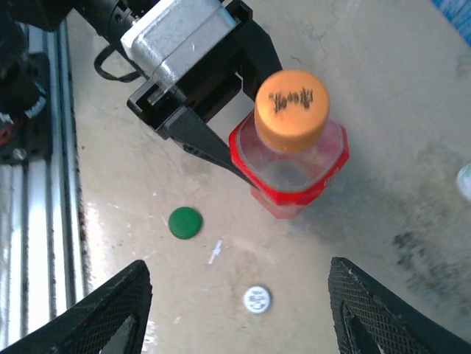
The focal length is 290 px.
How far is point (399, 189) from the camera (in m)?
0.405
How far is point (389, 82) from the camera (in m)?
0.488
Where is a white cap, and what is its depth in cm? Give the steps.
Location: (257, 299)
Edges: (243, 299), (271, 299)
Span in pixels = 271 - 243 = 28 px
True span ≈ 3.2 cm
Distance from the camera = focal length * true span / span in pixels = 290 * 3.2 / 28 = 33.1 cm
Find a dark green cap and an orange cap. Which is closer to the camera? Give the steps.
Dark green cap: at (184, 223), depth ≈ 36.4 cm
Orange cap: at (291, 109), depth ≈ 11.0 cm
Comparison: 11.0 < 36.4
Closer to the camera: orange cap
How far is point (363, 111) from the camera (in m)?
0.459
